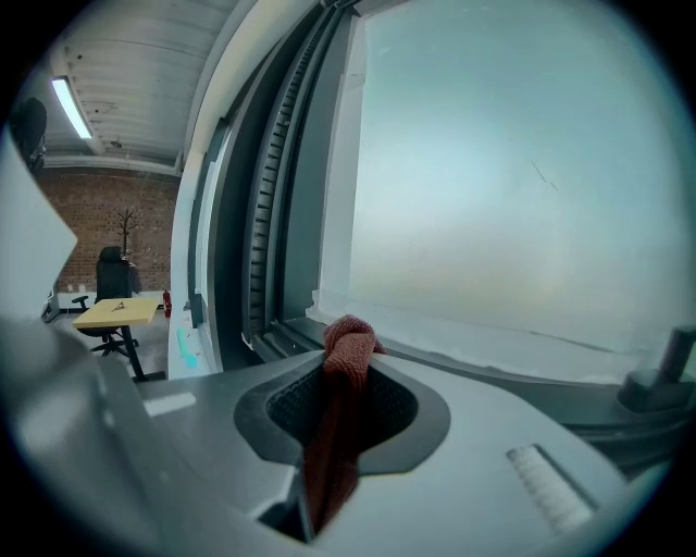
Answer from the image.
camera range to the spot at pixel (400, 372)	7.5cm
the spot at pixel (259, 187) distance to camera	14.7cm
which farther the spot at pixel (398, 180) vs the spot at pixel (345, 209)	The spot at pixel (345, 209)
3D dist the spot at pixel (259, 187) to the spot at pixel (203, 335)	167.1cm
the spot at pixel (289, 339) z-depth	15.1cm
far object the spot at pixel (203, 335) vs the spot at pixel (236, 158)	The spot at pixel (203, 335)
